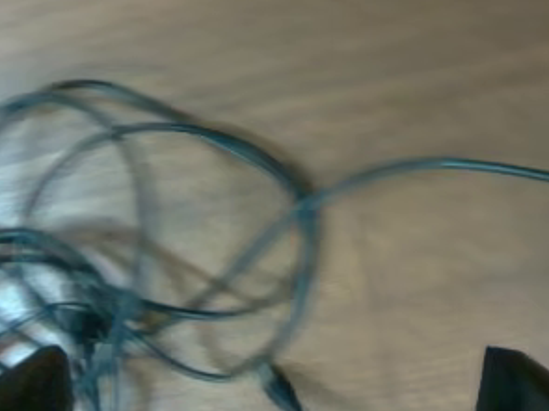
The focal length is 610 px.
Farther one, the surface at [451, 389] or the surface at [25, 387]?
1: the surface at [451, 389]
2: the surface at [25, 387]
1
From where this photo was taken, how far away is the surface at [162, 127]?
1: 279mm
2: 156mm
1
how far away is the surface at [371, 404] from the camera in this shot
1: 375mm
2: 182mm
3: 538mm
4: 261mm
4
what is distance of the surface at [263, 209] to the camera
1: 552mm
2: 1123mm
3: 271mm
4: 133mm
3
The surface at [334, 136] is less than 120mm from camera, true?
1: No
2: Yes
1
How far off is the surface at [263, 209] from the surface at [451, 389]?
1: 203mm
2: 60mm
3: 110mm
3
